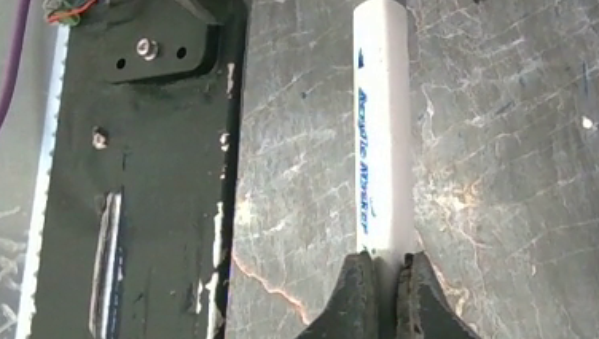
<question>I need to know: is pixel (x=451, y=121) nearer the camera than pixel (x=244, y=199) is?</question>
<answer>yep</answer>
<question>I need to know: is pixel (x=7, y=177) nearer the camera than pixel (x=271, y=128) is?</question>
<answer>nope</answer>
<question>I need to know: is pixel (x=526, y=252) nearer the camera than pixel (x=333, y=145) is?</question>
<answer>yep</answer>
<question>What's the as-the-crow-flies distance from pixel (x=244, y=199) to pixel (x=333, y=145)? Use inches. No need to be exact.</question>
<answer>around 2 inches</answer>
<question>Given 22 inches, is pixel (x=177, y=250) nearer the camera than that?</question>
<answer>yep</answer>
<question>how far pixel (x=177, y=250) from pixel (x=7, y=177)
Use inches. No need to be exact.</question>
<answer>around 5 inches</answer>
